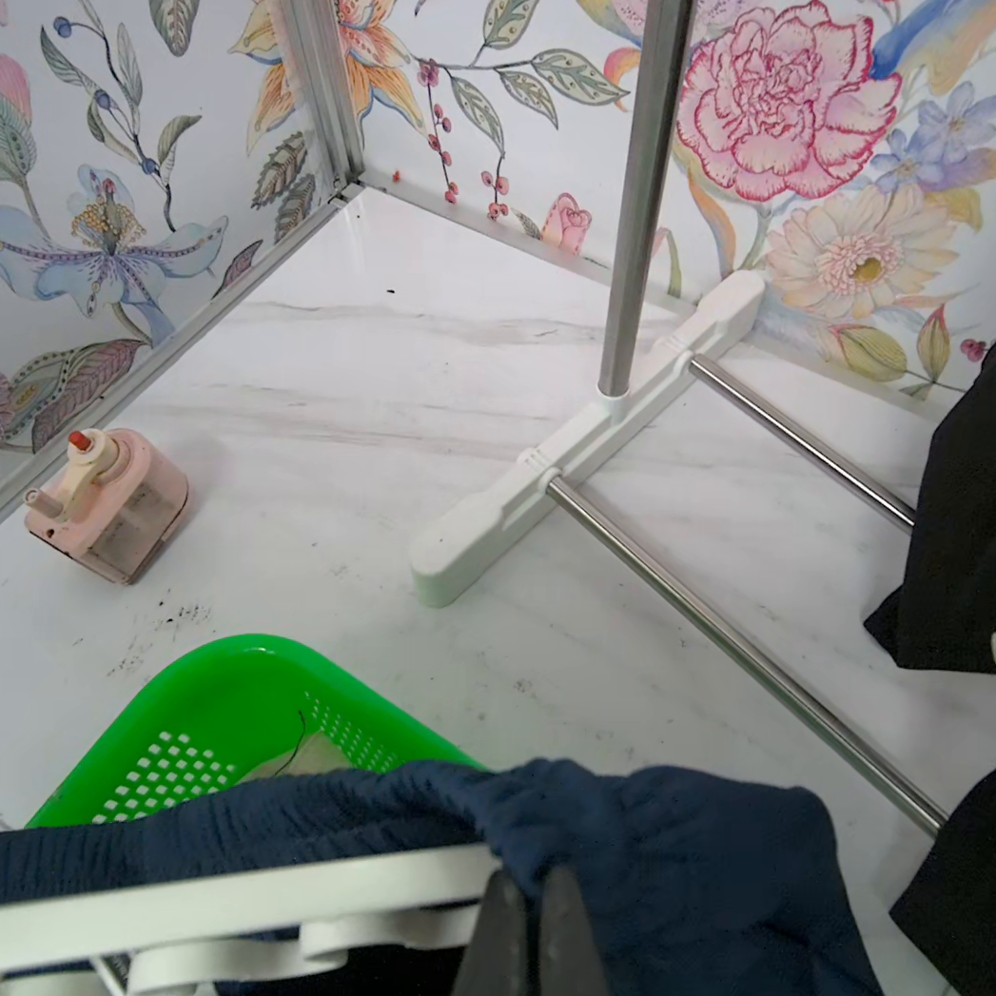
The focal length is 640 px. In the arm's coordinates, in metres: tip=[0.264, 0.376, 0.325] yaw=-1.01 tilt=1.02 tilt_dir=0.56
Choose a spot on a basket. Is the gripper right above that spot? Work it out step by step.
Basket: at (235, 703)
Spot straight below the gripper: (533, 958)
Gap right in the image ≈ -0.164 m
Gap up in the image ≈ 0.110 m
Image right, in the arm's axes = (cos(yaw), sin(yaw)) = (cos(-1.01), sin(-1.01)) = (0.532, -0.847)
Image up, in the arm's axes = (-sin(yaw), cos(yaw)) = (0.847, 0.532)
Move = gap right × image right + gap up × image up = -0.164 × (0.532, -0.847) + 0.110 × (0.847, 0.532) = (0.006, 0.197) m
Goal = tip + move = (0.264, 0.376) + (0.006, 0.197) = (0.270, 0.573) m
Distance to move = √(0.006² + 0.197²) = 0.197 m
Lined up (within 0.02 m)? 0.197 ≥ 0.02, so no
